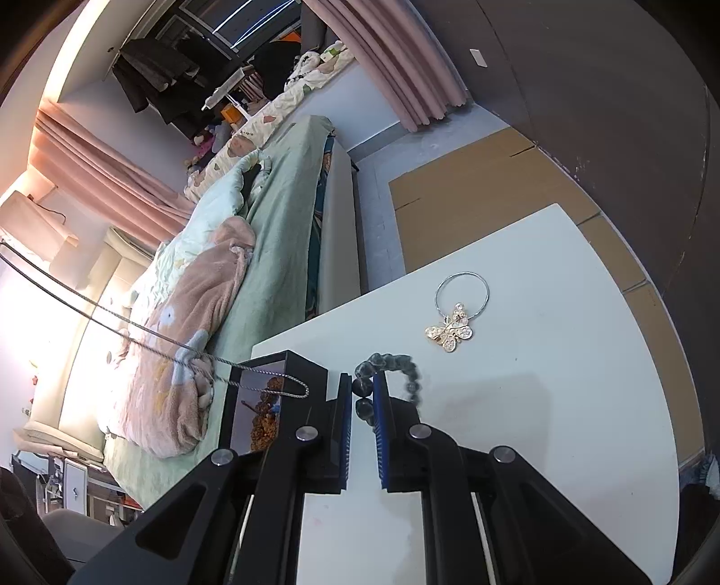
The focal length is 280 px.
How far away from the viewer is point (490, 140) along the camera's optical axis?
978 millimetres

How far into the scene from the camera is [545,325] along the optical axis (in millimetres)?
181

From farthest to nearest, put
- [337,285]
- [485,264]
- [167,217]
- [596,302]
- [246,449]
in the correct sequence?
[167,217] > [337,285] > [246,449] > [485,264] > [596,302]

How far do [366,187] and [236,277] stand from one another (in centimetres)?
102.4

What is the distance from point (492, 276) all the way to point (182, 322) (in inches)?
22.81

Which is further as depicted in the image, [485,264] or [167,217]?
[167,217]

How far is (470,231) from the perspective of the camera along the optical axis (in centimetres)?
83.7

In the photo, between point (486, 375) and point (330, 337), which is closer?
point (486, 375)

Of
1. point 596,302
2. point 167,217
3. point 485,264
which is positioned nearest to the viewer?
point 596,302

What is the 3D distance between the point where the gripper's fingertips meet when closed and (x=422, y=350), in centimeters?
12.4

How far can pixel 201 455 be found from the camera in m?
0.37

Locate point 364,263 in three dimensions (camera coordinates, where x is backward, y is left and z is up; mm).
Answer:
(-1069, -15, 175)

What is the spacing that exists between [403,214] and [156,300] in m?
1.19

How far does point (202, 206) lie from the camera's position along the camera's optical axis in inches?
34.75

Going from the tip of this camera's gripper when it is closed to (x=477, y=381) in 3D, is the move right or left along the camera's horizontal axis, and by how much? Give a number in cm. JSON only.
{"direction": "right", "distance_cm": 9.1}

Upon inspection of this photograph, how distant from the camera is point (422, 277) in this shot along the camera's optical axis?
28.0 cm

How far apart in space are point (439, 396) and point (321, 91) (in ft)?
5.43

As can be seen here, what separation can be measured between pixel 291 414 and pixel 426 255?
2.558 ft

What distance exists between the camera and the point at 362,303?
31.5cm

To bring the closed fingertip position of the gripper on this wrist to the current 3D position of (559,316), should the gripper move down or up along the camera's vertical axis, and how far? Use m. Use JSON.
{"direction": "up", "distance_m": 0.030}

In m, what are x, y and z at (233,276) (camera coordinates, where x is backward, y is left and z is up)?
(-0.581, 0.289, 0.072)

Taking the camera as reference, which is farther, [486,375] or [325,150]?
[325,150]

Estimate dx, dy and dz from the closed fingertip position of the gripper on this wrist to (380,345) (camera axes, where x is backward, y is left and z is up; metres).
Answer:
(-0.143, -0.019, 0.000)

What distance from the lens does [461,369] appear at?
0.21 metres

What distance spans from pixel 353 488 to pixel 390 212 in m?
1.10

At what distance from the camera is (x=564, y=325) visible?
6.69 inches

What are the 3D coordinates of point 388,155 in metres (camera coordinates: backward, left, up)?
(-1.428, -0.163, 0.887)
